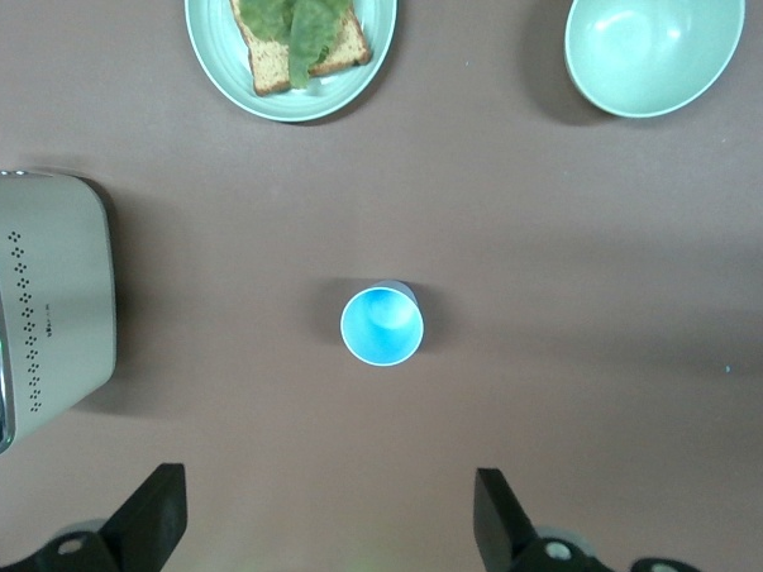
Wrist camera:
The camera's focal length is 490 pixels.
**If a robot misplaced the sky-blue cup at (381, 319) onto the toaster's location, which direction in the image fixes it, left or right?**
right

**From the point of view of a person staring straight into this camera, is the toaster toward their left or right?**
right

